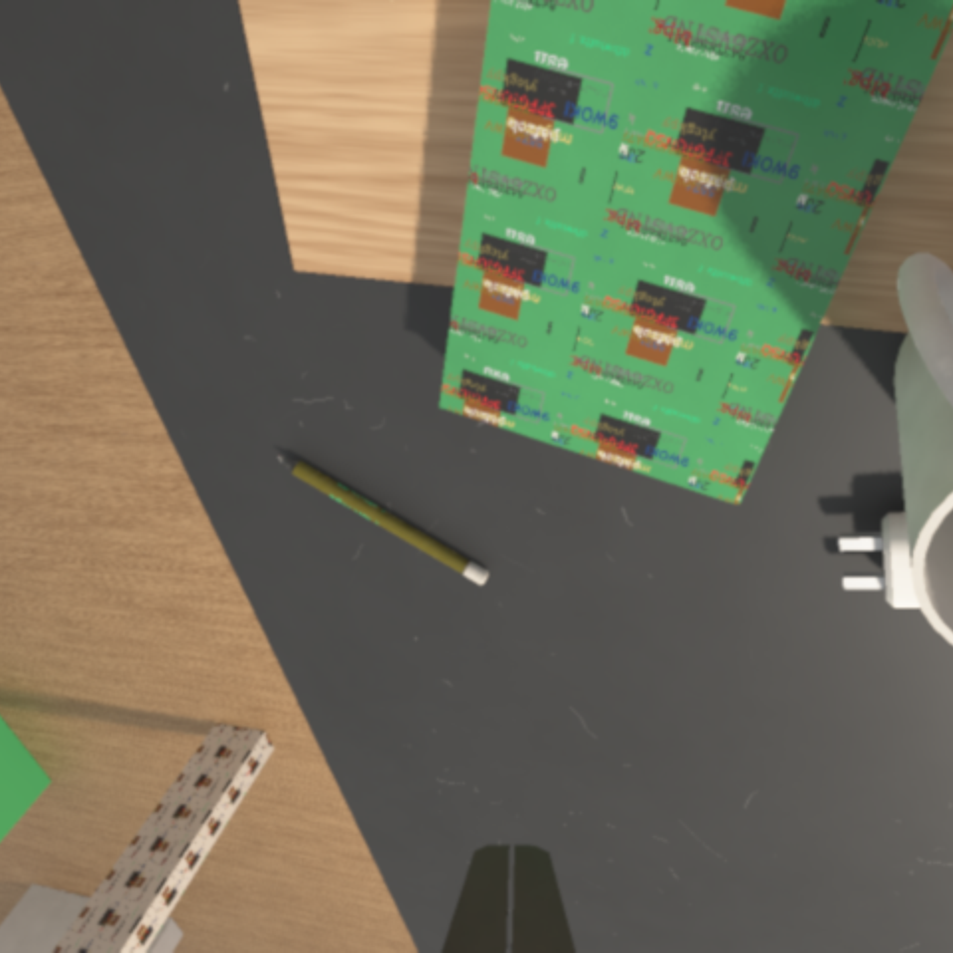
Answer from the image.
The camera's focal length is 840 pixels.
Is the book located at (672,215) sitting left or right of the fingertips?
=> right
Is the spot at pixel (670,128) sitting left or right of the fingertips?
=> right
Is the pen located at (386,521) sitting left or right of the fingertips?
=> left
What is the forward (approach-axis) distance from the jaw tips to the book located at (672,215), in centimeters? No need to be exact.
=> 20
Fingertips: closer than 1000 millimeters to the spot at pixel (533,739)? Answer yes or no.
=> yes
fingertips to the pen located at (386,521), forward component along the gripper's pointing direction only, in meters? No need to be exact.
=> 0.30
